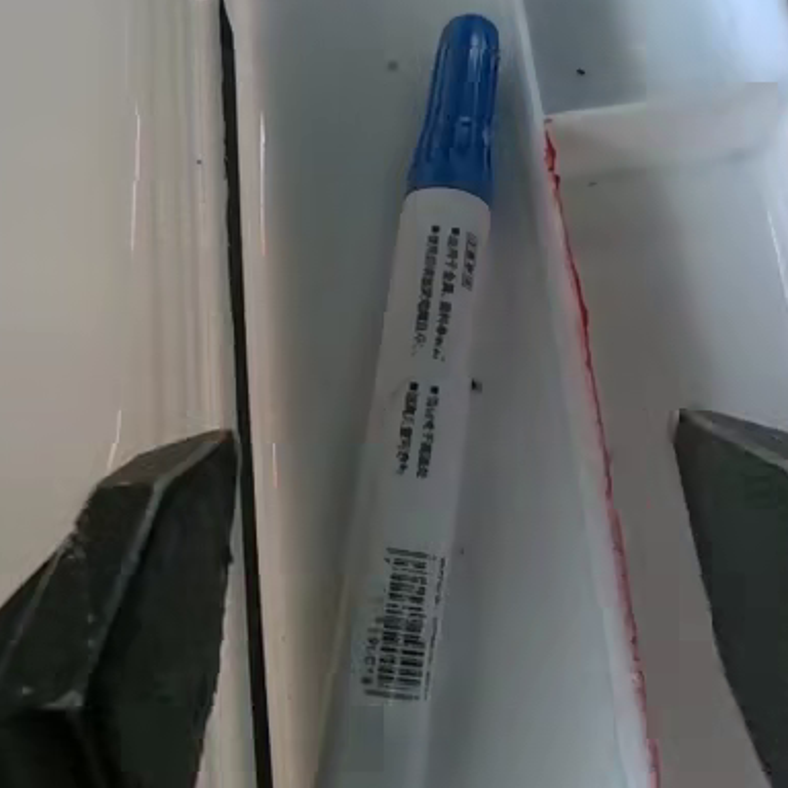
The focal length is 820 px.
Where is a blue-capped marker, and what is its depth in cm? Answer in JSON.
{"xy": [405, 518], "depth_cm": 11.0}
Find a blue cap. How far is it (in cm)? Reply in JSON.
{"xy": [454, 152], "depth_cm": 12.7}
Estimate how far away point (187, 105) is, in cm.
12.0
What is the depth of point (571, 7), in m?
0.139
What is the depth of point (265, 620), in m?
0.112
